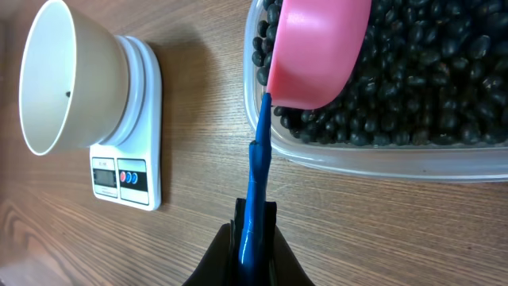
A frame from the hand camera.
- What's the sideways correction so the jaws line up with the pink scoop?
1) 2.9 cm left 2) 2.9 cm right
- 2)
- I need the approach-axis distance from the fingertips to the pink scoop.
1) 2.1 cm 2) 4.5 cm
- 2)
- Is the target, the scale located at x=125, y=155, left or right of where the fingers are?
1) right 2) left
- 2)
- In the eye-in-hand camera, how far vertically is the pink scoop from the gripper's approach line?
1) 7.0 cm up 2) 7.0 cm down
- 1)
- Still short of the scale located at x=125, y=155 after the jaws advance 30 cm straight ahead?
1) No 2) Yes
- 1)
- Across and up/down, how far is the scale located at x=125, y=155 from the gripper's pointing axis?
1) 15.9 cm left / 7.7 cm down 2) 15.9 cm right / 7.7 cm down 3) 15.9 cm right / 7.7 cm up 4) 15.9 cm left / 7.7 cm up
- 1)
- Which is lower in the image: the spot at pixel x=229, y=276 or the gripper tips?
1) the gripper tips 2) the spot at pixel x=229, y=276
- 2)
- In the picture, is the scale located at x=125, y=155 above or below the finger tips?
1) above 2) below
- 1)
